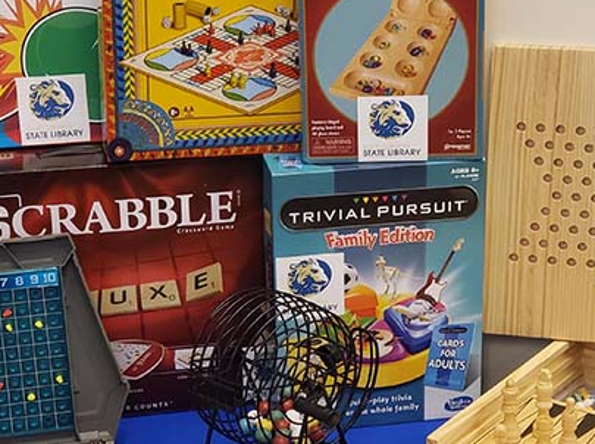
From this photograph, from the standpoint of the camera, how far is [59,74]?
5.62ft

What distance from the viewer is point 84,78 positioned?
1.72 metres

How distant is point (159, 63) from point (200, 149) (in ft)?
0.40

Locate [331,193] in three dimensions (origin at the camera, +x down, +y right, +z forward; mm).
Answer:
(-37, 44, 1662)

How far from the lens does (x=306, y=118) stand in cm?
166

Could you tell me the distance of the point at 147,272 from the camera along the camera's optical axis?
173 centimetres

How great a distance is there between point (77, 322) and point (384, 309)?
0.40 m

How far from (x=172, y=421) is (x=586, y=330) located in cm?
59

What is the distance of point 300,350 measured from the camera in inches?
65.5

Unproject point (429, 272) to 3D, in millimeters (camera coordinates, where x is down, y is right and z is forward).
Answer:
(69, 179, 1716)

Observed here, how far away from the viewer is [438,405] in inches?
69.4

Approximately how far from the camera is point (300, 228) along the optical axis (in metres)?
1.67

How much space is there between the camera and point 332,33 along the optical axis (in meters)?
1.64

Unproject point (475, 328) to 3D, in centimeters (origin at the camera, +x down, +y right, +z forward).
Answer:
(15, 24, 174)

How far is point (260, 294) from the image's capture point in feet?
5.30

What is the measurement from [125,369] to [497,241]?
54cm

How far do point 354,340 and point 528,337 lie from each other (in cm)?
28

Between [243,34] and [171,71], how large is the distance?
10cm
